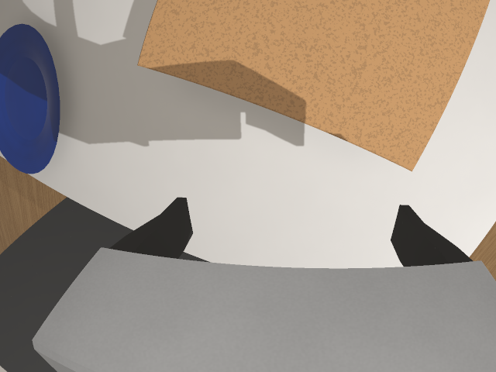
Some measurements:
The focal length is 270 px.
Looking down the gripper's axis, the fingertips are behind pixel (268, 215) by 3 inches.
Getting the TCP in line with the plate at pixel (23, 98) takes 11 inches to the left and 3 inches up.
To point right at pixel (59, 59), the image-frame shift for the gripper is up.
